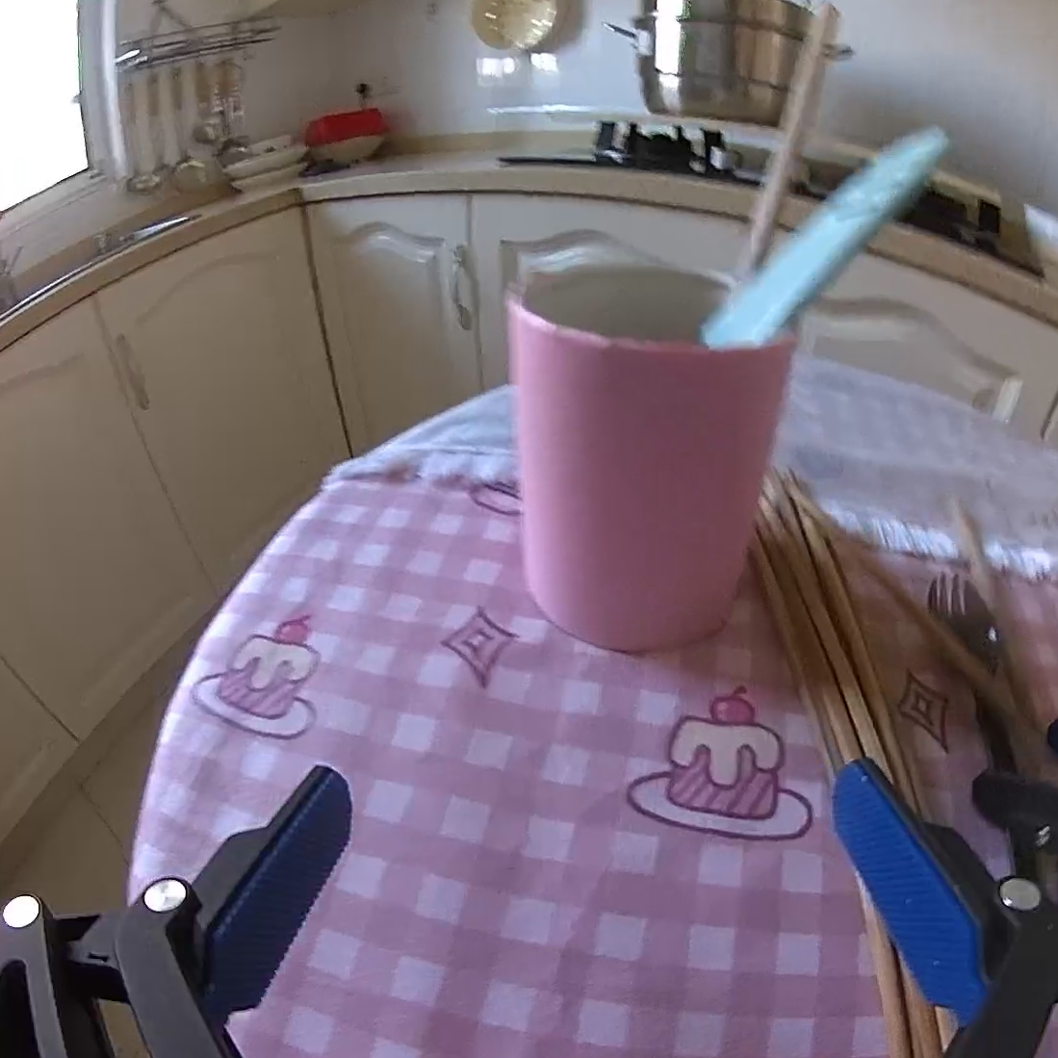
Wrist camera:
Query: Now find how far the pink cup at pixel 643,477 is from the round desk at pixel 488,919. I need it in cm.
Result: 12.5 centimeters
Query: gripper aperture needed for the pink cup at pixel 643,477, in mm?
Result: 75 millimeters
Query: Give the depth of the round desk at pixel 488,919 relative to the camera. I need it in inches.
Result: 5.5 inches
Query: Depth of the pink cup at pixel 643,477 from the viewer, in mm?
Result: 154 millimeters
